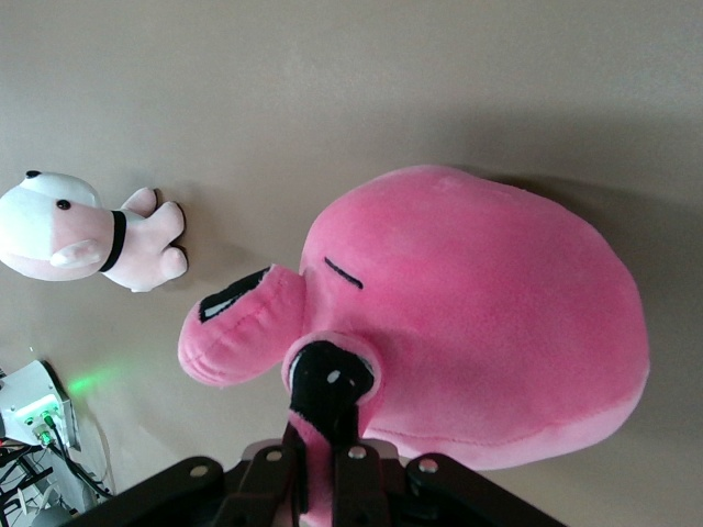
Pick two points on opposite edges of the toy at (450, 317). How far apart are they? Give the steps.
Real size ~ 15.4 cm
Edge pixels: (300, 263), (643, 388)
Apparent size = sqrt((643 - 300)**2 + (388 - 263)**2) = 365 px
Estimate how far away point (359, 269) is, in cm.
17.1
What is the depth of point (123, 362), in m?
0.75
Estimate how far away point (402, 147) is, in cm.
31.4
